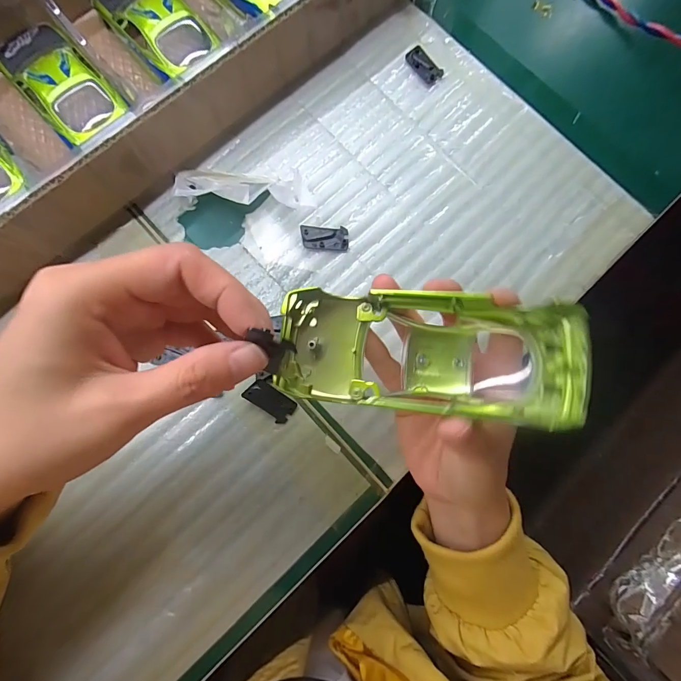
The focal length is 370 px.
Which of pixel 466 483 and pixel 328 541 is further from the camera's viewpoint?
pixel 328 541

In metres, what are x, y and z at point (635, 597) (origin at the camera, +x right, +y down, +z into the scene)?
(0.307, 0.267, 0.381)

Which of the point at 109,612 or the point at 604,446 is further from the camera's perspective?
the point at 604,446

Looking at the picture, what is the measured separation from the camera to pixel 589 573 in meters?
0.457

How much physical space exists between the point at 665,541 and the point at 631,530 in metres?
0.064

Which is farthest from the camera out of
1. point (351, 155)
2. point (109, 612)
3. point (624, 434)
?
point (624, 434)

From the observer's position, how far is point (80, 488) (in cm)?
23.3

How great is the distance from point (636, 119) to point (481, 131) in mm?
135

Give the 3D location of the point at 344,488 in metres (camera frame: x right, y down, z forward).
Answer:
(0.003, 0.098, 0.242)

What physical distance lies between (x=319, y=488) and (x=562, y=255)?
238mm

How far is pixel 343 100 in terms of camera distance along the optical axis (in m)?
0.286

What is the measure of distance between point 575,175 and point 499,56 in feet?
0.373

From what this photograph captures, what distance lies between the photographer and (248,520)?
23.2 centimetres

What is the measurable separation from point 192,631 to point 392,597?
0.552ft

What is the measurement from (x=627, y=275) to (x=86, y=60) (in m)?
1.447

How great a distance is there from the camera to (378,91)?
28.7 centimetres

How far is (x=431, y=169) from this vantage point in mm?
274

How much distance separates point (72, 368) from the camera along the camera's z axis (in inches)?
4.46

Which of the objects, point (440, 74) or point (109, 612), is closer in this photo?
point (109, 612)

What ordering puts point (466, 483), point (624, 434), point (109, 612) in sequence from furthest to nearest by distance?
point (624, 434) → point (109, 612) → point (466, 483)

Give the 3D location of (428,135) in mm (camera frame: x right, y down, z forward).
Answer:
(67, -157, 279)

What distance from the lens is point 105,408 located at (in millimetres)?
113

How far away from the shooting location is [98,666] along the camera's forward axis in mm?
217
